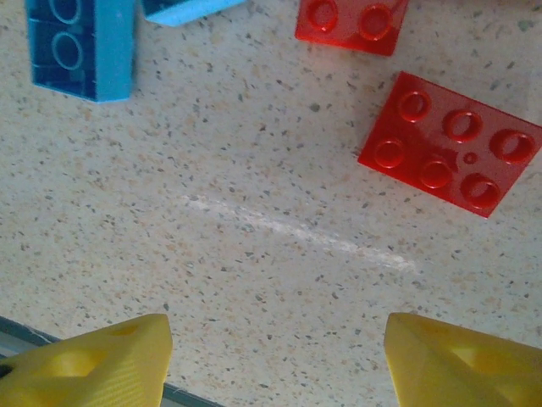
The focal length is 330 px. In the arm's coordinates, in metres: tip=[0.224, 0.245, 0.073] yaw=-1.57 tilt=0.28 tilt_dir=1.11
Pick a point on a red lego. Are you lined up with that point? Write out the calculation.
Red lego: pixel (441, 142)
Going straight down, the gripper lands at: (311, 238)
Offset right in the image: about 0.044 m
Offset up in the image: about 0.048 m
Image right, in the arm's axes = (cos(yaw), sin(yaw)) = (cos(-1.57), sin(-1.57)) = (0.001, -1.000)
Image up, in the arm's axes = (-sin(yaw), cos(yaw)) = (1.000, 0.001)
Move = offset right * image right + offset up * image up = 0.044 * (0.001, -1.000) + 0.048 * (1.000, 0.001) = (0.048, -0.044) m
New position = tip + move = (0.224, 0.245) + (0.048, -0.044) = (0.272, 0.201) m
Distance to move = sqrt(0.048^2 + (-0.044)^2) = 0.065 m
Lined up (within 0.02 m)? 0.065 >= 0.02, so no
